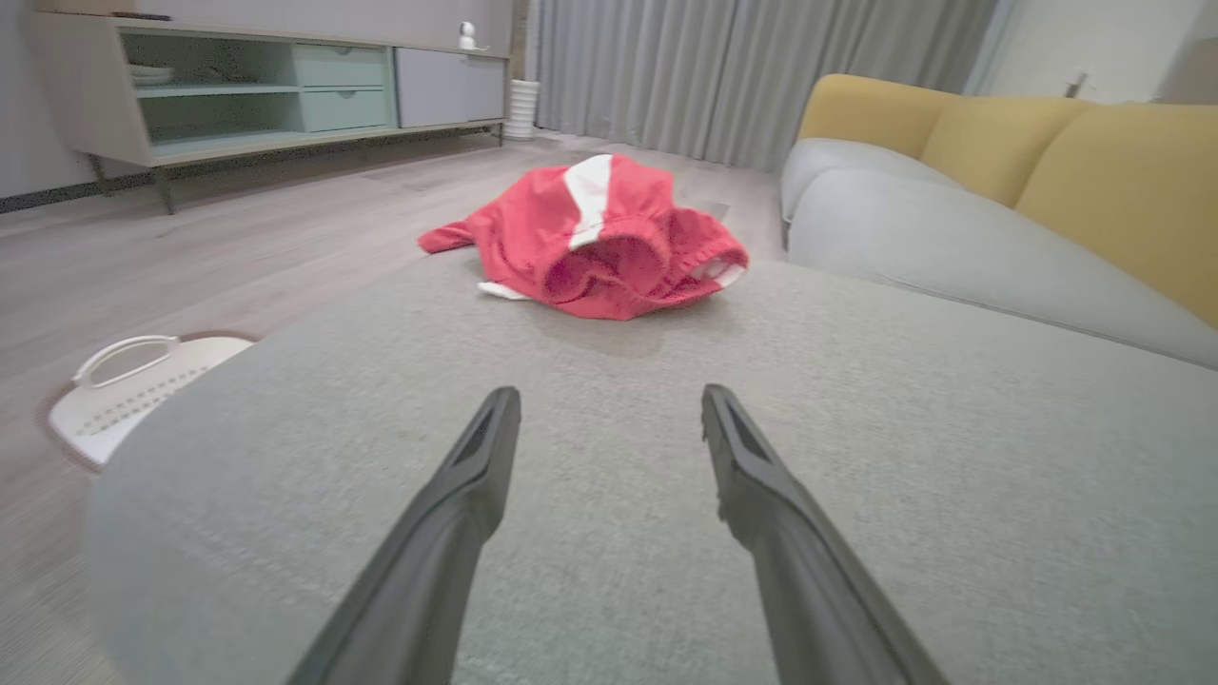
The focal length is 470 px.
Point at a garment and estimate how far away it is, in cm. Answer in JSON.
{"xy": [599, 239], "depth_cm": 28.3}
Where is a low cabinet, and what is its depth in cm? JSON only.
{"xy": [239, 87], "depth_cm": 144.5}
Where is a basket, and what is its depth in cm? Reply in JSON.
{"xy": [125, 381], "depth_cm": 56.3}
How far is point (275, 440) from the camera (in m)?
0.219
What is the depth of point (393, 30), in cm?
229.4
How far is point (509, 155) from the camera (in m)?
2.711
